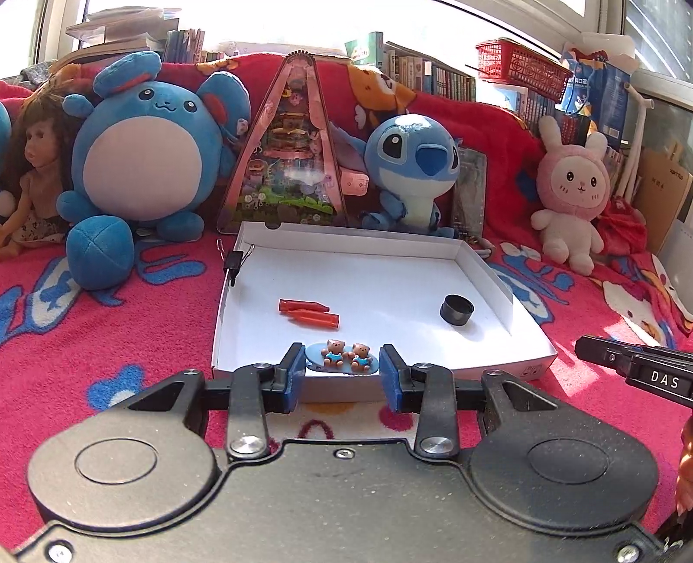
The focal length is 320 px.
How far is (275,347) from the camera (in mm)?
252

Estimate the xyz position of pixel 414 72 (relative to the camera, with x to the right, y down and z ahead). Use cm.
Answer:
(12.8, -36.7, 50.2)

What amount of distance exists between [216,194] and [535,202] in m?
0.594

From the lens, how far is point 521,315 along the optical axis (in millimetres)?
311

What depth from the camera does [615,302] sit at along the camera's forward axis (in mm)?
424

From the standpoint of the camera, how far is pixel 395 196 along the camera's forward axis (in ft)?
1.472

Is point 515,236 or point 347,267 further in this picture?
point 515,236

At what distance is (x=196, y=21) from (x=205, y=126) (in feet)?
1.435

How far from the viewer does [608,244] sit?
53.6cm

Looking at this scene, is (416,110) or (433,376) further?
(416,110)

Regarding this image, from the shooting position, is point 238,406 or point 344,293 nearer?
point 238,406

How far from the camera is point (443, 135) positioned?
0.403 meters

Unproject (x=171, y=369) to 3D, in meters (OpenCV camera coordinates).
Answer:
(-0.132, 0.073, 0.213)

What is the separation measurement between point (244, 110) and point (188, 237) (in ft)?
0.574

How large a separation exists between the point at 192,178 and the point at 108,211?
113 millimetres

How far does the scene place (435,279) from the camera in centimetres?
39.2

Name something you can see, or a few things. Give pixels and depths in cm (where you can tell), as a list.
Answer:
- triangular toy house (287, 151): 38.7 cm
- doll (34, 173)
- shallow white cardboard tray (481, 267): 38.8 cm
- black ring (456, 309)
- black binder clip (234, 264): 28.4 cm
- pink rabbit (571, 190): 48.8 cm

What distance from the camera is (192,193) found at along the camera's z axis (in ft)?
1.147
